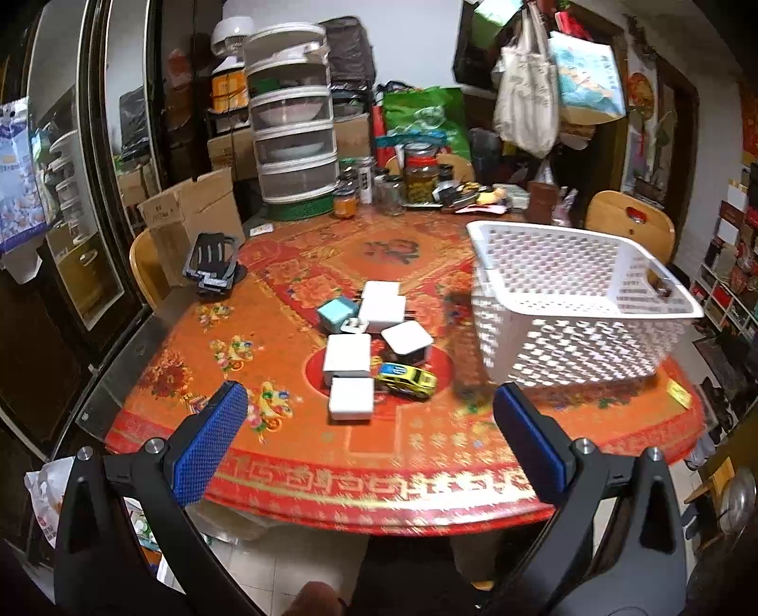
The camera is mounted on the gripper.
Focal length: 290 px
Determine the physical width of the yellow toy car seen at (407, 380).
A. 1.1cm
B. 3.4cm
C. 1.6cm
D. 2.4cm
B
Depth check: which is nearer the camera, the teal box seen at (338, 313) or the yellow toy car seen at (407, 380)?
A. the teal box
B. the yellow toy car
B
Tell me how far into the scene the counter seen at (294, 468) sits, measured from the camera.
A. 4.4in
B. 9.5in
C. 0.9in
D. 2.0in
B
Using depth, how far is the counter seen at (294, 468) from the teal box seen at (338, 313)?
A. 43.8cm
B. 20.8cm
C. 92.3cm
B
